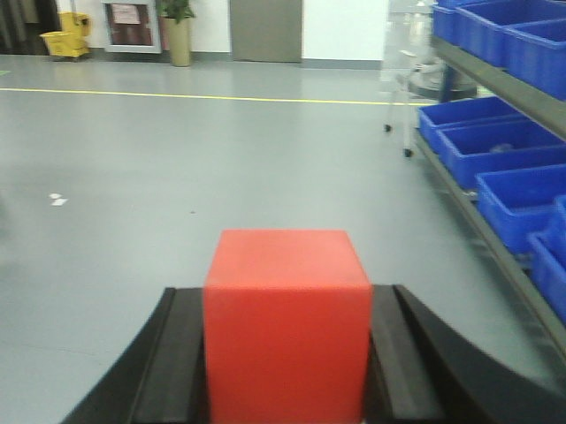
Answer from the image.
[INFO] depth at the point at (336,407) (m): 0.09
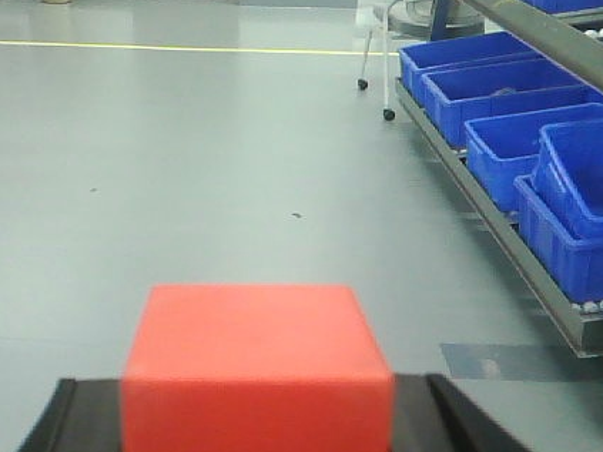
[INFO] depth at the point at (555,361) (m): 1.70
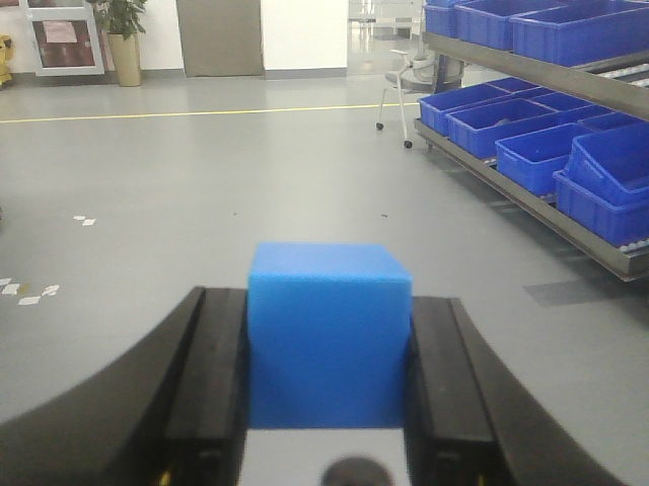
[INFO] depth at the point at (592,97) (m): 1.70
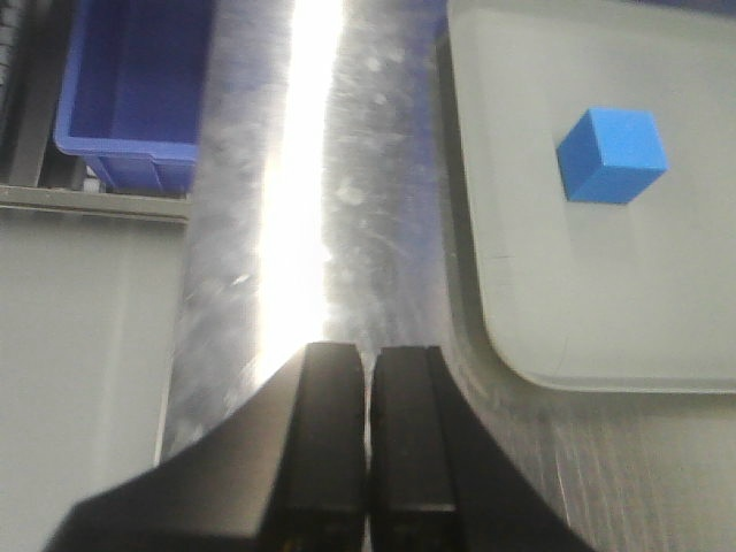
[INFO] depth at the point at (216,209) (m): 0.26
